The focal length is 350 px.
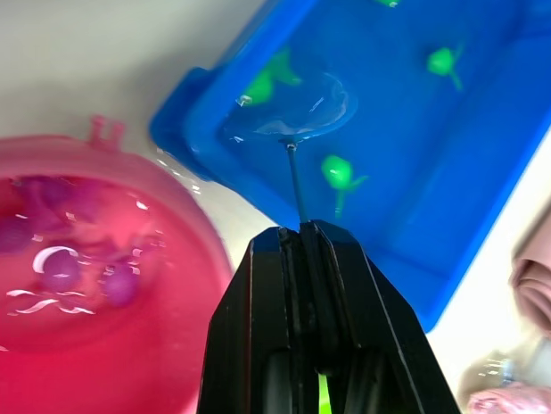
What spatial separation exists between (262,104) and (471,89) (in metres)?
0.188

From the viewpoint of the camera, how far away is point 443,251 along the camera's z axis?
0.760 ft

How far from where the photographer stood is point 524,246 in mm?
399

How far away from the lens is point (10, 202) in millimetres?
143

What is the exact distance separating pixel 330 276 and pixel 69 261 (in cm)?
13.7

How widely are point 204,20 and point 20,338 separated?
0.171 metres

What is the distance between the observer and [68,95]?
156mm

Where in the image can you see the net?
(292, 106)

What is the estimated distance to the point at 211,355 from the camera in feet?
0.188

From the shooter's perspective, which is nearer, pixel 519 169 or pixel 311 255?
pixel 311 255

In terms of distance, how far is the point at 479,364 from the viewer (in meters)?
0.397

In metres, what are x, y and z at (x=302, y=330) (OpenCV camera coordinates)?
(0.005, 0.021, 0.061)

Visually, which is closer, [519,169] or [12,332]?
[12,332]

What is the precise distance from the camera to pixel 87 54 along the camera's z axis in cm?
15.6

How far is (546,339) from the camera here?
460 mm

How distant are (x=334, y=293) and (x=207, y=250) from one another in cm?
8.6

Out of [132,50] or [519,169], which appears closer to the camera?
[132,50]

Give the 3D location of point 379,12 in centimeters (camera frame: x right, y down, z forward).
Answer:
(6.5, -12.2, 21.8)
